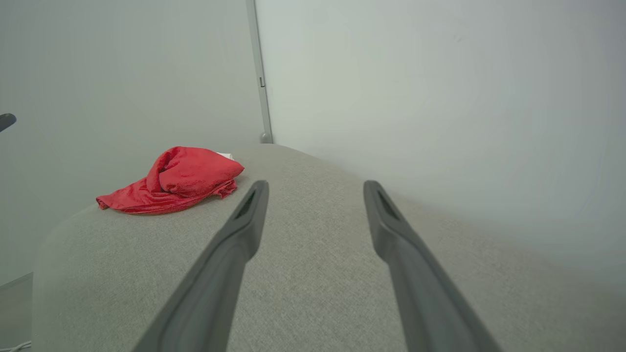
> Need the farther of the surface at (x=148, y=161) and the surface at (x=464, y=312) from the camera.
surface at (x=148, y=161)
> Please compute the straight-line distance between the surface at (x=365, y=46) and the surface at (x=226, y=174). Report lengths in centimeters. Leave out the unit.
44.7
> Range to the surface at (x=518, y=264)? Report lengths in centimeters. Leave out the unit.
29.7
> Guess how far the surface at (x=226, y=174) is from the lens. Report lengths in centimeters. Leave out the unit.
42.3
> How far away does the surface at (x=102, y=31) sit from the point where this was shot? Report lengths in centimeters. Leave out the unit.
56.1
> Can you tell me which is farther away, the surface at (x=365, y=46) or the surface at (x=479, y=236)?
surface at (x=365, y=46)
